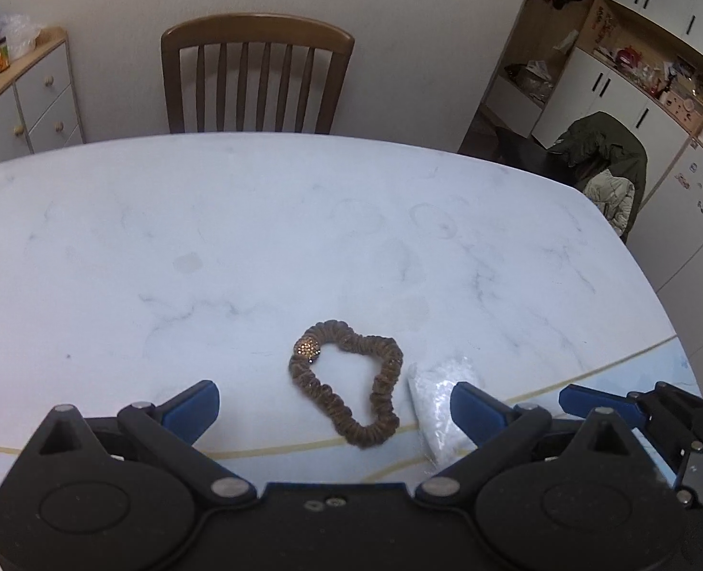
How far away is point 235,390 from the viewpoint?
0.185 m

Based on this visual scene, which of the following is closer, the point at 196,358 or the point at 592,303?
the point at 196,358

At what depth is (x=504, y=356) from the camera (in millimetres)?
243

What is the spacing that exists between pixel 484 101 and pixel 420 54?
207.1 cm

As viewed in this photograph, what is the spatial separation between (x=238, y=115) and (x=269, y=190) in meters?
0.689

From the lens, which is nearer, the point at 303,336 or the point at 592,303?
the point at 303,336

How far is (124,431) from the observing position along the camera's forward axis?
7.4 cm

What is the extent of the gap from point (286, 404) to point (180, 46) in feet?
2.641

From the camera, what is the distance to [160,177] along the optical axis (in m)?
0.273

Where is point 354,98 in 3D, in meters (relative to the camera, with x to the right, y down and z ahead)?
(0.014, -0.565, 0.979)

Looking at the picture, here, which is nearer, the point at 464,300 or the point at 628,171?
the point at 464,300

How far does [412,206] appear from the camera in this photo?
1.048ft

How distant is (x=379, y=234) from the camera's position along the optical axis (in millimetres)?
287

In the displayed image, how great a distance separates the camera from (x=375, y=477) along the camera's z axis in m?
0.174

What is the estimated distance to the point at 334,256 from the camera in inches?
10.30

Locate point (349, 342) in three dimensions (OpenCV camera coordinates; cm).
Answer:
(-0.1, 3.3, 20.9)

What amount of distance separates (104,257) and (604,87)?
7.913 ft
